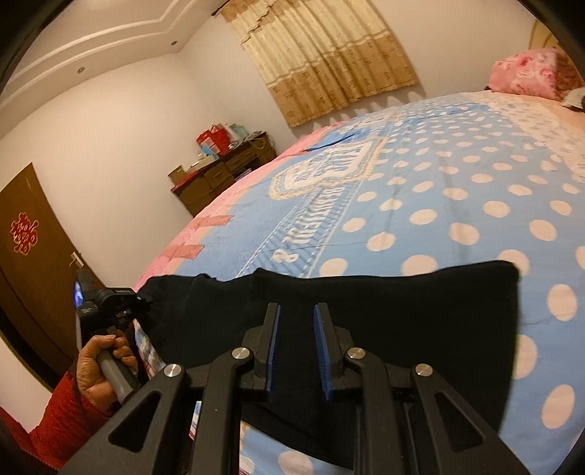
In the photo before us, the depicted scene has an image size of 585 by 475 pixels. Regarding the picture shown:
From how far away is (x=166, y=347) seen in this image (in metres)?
0.27

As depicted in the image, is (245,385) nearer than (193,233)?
Yes

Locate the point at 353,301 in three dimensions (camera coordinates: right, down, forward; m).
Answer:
(0.044, 0.037, 0.163)

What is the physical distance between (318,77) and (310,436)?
2.52 meters

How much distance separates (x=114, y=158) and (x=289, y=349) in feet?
8.68

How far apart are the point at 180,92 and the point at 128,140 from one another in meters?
1.01

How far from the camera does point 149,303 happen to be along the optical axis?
36.9cm

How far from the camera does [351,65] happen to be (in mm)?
1527

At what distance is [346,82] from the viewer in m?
1.67

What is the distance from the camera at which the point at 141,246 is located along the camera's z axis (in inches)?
75.70

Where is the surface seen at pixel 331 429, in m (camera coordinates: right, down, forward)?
(0.022, 0.107, 0.104)

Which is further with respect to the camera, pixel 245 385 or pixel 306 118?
pixel 306 118

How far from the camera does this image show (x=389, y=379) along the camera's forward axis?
0.06 m

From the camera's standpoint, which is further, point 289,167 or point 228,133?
point 228,133

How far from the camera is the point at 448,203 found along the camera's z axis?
0.672 feet

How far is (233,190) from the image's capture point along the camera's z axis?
739 millimetres

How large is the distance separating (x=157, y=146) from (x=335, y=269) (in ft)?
8.87

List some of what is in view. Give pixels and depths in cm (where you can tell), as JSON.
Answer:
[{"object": "pink pillow", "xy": [527, 72]}, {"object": "curtain", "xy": [328, 61], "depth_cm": 159.0}, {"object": "wooden cabinet", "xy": [219, 176], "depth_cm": 203.4}, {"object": "blue quilt", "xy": [439, 204], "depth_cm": 21.3}, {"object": "brown door", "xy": [32, 248]}]
